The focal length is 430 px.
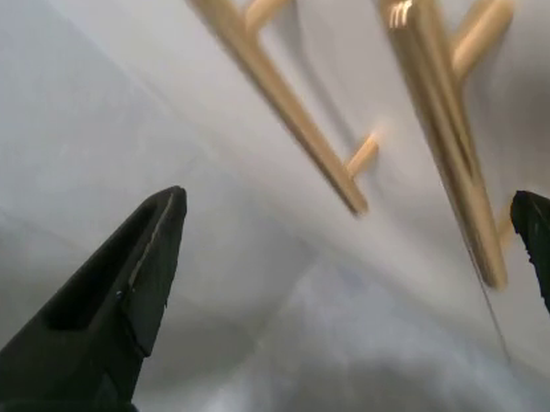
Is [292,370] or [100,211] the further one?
[292,370]

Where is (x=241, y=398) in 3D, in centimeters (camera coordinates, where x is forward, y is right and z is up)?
(86.1, -6.3, -38.1)

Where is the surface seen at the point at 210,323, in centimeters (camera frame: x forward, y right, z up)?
(77.8, -11.1, -20.9)

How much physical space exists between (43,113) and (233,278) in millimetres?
394

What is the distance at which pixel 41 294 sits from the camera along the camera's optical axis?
59.2cm

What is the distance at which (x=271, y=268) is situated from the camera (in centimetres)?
81.9

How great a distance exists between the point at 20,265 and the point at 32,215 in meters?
0.067

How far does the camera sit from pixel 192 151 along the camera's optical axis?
0.640 m

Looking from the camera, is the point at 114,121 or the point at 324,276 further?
the point at 324,276

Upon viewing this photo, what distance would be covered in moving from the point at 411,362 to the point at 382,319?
8.9 cm

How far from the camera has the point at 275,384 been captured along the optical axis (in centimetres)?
83.6

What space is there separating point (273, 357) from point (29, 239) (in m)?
0.497

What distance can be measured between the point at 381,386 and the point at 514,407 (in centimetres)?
21.0

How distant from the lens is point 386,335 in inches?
29.25

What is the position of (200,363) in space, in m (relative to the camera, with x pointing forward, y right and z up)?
(0.800, -0.132, -0.287)

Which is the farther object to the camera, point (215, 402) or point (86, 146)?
point (215, 402)

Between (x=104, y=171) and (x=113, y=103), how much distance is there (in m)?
0.087

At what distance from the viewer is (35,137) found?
1.705ft

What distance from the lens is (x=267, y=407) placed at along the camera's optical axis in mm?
825

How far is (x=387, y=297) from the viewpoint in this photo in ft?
2.520

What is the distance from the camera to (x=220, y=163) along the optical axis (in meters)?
0.673
